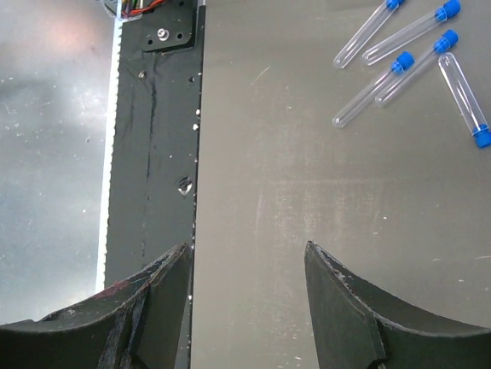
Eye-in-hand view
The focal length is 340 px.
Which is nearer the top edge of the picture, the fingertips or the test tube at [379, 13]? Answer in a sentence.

The test tube at [379, 13] is nearer the top of the picture than the fingertips.

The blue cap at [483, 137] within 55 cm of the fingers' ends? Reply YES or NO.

YES

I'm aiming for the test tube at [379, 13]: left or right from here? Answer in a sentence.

To line up with the test tube at [379, 13], the gripper must shift right.

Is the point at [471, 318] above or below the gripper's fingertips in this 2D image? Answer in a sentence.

The point at [471, 318] appears below the gripper's fingertips in the 2D image.

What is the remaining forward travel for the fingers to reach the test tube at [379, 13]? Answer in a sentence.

The test tube at [379, 13] lies ahead of the gripper tips, along the gripper axis, by 262 mm.

